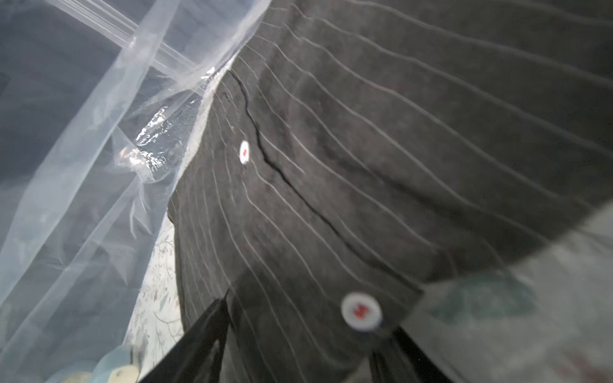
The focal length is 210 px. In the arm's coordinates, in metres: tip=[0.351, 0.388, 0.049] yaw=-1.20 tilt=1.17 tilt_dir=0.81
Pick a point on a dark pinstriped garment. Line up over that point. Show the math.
Dark pinstriped garment: at (422, 120)
Spot straight below the gripper: (298, 310)
Gap right in the image ~ 0.069 m
Gap up in the image ~ 0.047 m
Image right, in the arm's axes = (cos(yaw), sin(yaw)) = (cos(-1.20), sin(-1.20)) = (0.362, -0.932)
Image up, in the arm's axes = (-sin(yaw), cos(yaw)) = (0.932, 0.362)
Move = gap right * image right + gap up * image up = 0.069 * (0.362, -0.932) + 0.047 * (0.932, 0.362) = (0.069, -0.047) m
Target = tip + move = (0.351, 0.388) + (0.069, -0.047) = (0.420, 0.341) m
Distance to move = sqrt(0.069**2 + (-0.047)**2) = 0.083 m
Lined up already (within 0.02 m)? 0.083 >= 0.02, so no
